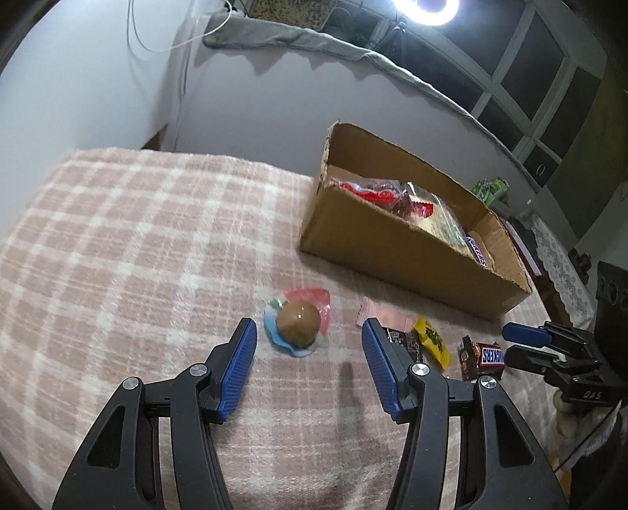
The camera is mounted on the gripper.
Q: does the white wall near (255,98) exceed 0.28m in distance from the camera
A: yes
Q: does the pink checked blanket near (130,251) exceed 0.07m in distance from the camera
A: yes
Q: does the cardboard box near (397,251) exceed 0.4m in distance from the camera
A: no
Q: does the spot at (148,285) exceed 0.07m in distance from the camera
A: yes
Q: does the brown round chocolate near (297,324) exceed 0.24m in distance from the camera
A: no
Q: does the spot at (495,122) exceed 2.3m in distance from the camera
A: no
